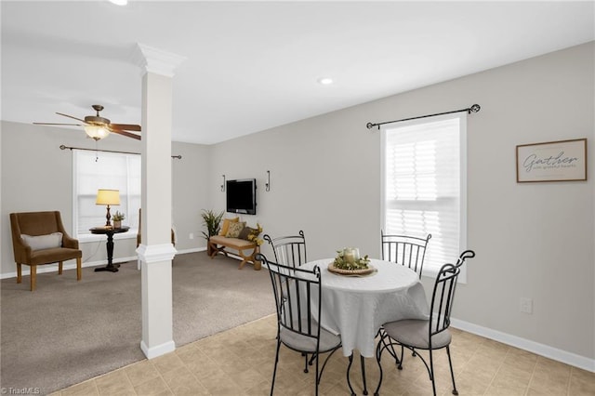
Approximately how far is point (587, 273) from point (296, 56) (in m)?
2.92

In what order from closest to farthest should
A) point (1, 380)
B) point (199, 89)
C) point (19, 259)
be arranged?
point (1, 380), point (199, 89), point (19, 259)

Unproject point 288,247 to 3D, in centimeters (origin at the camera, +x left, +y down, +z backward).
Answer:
(15, 82, -492)

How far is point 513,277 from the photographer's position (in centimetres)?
268

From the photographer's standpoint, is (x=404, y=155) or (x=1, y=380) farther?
(x=404, y=155)

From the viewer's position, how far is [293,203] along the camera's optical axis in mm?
4953

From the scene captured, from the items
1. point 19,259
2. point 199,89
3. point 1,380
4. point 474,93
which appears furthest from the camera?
point 19,259

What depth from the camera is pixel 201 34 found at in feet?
7.36

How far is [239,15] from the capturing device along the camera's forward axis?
2000mm

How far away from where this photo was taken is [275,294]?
6.76 ft

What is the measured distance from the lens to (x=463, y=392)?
2.05 meters

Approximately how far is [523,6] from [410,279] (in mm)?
1928

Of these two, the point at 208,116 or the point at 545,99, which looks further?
the point at 208,116

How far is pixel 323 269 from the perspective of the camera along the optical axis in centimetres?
244

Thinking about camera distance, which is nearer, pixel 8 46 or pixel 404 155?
pixel 8 46

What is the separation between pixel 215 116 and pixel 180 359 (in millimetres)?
3402

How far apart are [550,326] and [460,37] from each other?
246cm

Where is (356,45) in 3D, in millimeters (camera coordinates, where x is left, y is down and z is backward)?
(-471, -1221, -2387)

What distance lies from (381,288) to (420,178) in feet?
5.86

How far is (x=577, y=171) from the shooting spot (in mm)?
2359

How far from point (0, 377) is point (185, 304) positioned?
169cm

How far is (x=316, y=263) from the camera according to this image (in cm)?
261

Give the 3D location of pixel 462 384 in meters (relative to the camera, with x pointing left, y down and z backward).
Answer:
(-1.18, 1.33, -2.14)
